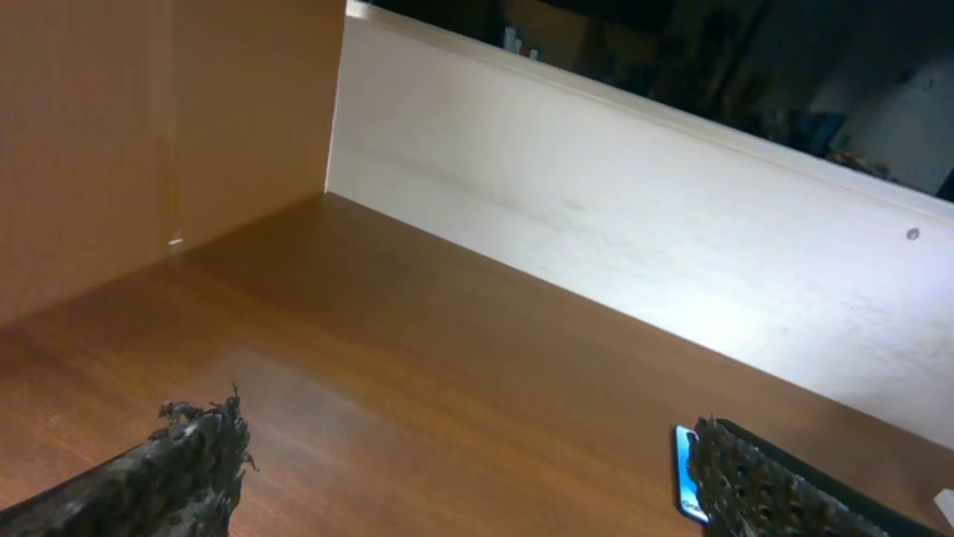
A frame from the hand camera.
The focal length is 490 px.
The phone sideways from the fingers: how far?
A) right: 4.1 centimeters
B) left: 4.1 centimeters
A

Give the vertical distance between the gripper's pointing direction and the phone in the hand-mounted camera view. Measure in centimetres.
down: 0.6 centimeters

